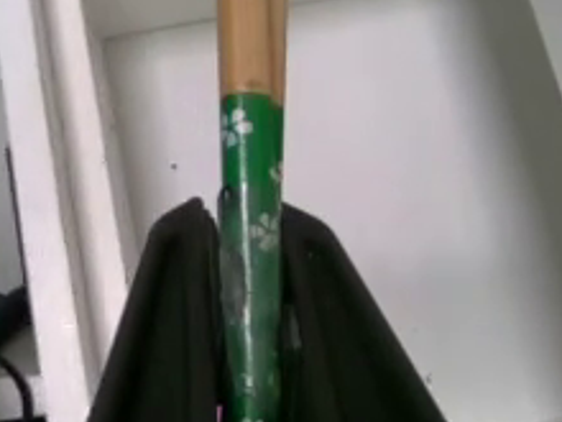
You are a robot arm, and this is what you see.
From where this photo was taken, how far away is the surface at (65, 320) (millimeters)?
Approximately 304 mm.
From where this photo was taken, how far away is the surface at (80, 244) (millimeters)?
Approximately 335 mm.
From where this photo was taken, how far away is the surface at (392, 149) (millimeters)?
Approximately 505 mm.
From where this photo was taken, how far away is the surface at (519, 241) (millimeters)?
Approximately 490 mm.
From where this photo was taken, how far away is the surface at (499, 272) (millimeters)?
Approximately 485 mm.
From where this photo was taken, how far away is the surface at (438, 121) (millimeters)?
Approximately 510 mm.
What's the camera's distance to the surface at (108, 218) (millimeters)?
Approximately 349 mm.
